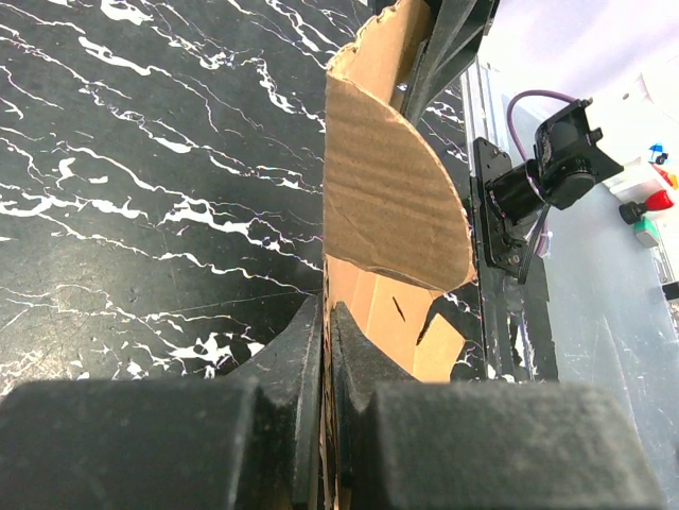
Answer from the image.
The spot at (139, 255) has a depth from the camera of 27.7 centimetres.
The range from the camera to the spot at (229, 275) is 30.7 centimetres.
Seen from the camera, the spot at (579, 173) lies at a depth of 42.4 centimetres.
